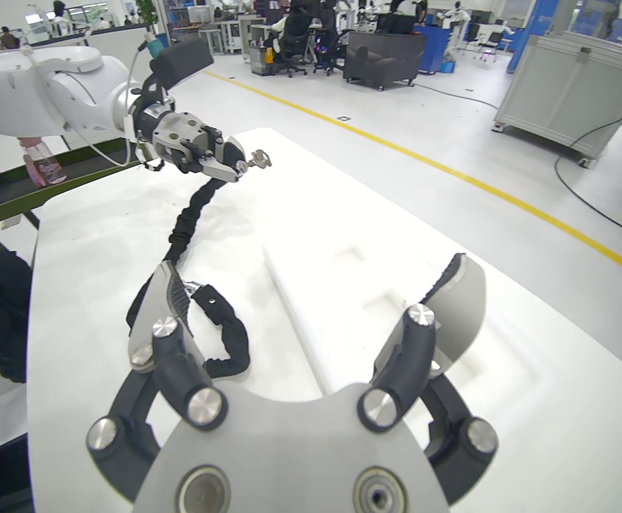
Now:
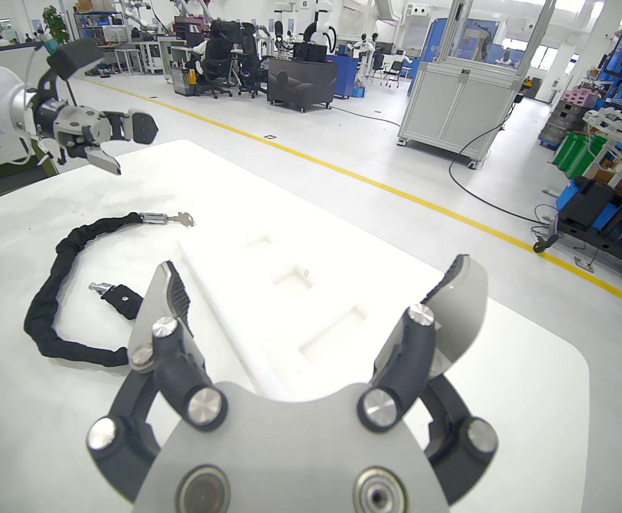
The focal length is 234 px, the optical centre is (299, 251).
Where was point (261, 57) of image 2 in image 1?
[340, 31]
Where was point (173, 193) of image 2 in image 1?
[259, 187]
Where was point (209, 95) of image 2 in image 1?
[284, 74]
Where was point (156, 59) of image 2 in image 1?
[236, 38]
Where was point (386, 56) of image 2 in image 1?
[482, 26]
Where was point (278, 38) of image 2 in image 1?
[361, 9]
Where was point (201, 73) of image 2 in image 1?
[278, 51]
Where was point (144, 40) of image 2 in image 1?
[225, 19]
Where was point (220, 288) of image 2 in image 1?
[313, 313]
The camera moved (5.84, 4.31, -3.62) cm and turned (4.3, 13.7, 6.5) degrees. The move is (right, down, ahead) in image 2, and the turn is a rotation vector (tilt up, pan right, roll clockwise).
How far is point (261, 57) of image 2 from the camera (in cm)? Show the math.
Same point in image 1: (340, 31)
Lens distortion: too large to triangulate
Depth ≈ 416.7 cm
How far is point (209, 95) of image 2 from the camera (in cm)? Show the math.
Same point in image 1: (284, 74)
Lens distortion: too large to triangulate
Depth ≈ 414.9 cm
